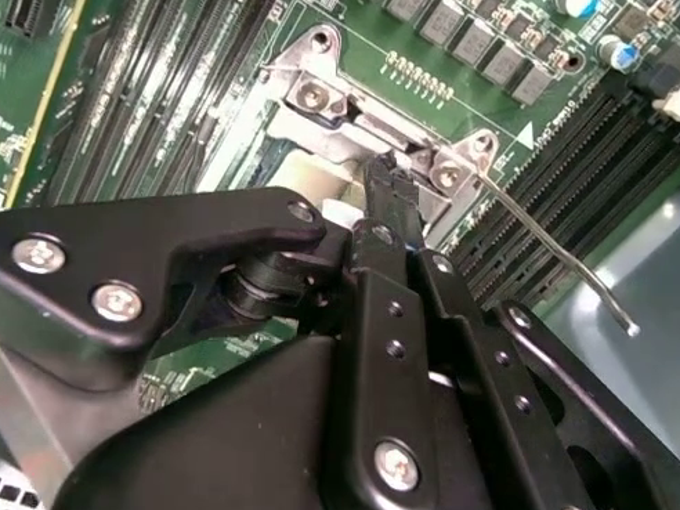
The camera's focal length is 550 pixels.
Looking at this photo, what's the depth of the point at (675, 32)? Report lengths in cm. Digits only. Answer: 14
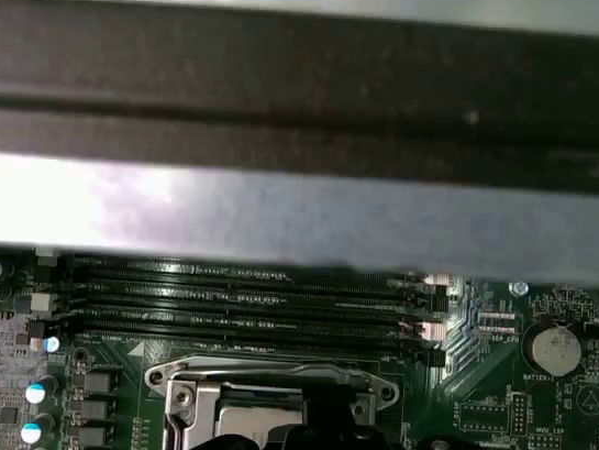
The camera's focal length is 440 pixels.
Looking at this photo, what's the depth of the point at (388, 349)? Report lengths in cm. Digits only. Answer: 18
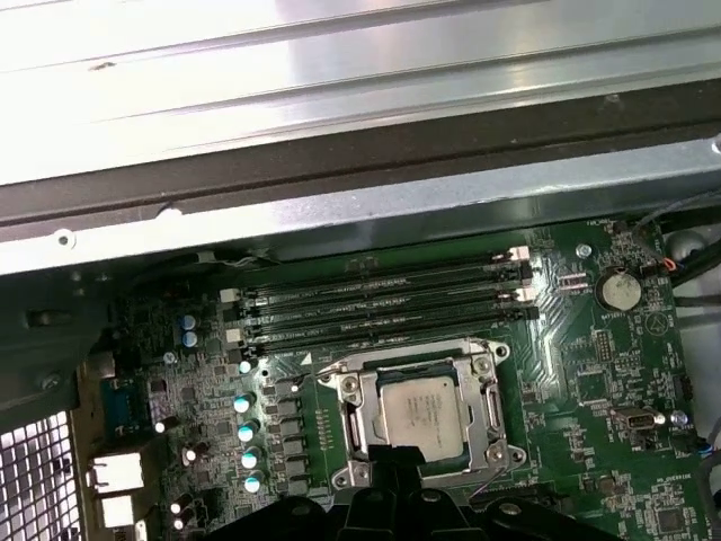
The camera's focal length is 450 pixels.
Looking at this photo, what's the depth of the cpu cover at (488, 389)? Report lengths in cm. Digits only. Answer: 23
